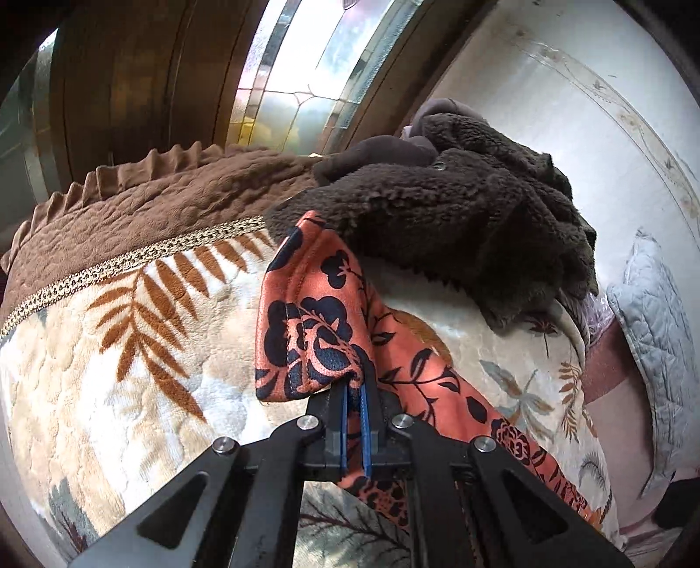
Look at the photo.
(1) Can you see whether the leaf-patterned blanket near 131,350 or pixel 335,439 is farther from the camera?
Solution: the leaf-patterned blanket near 131,350
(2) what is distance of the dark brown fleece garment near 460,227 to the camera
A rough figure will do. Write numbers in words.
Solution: seven inches
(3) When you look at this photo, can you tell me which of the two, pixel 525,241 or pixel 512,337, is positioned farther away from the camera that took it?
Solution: pixel 512,337
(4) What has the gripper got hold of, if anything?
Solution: It is holding a piece of orange-red fabric with a dark floral pattern.
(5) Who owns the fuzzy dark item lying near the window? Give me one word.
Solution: Unknown
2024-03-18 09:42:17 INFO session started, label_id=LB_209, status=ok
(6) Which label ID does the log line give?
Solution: LB_209
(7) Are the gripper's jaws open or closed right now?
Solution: Closed, pinching something thin
